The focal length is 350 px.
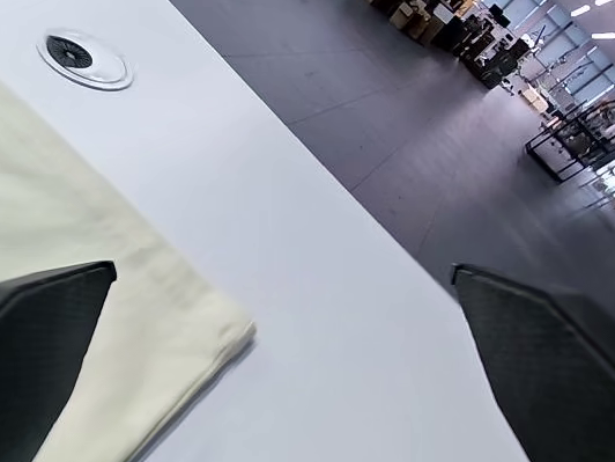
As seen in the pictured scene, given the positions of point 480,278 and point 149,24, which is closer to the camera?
point 480,278

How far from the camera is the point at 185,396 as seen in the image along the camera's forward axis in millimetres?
155

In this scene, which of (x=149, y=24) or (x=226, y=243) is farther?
(x=149, y=24)

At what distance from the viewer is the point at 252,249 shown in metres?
0.236

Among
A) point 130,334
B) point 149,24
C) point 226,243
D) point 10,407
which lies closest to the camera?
point 10,407

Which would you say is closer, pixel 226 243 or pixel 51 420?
pixel 51 420

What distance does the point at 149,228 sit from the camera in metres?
0.200

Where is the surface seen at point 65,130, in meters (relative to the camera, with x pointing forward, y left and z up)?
(0.208, 0.147, 0.061)

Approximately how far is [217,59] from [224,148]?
0.397 feet

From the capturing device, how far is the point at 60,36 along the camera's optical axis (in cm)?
25.0

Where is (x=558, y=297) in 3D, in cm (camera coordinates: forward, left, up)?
(6.7, -4.6, -1.2)

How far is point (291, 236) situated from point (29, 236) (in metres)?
0.159

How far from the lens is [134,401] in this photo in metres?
0.145

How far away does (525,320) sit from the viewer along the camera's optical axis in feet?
0.233

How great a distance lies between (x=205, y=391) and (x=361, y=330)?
12.3cm

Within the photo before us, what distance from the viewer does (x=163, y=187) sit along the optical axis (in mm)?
224

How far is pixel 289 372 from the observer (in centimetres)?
19.8

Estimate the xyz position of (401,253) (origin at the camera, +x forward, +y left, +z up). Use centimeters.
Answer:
(33.5, -8.8, -2.1)

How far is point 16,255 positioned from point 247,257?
4.77 inches

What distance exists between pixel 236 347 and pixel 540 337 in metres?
0.152

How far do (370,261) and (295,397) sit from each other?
0.470ft

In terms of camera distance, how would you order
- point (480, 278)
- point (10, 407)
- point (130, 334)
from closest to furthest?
point (10, 407) → point (480, 278) → point (130, 334)

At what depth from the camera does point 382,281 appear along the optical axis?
11.64 inches
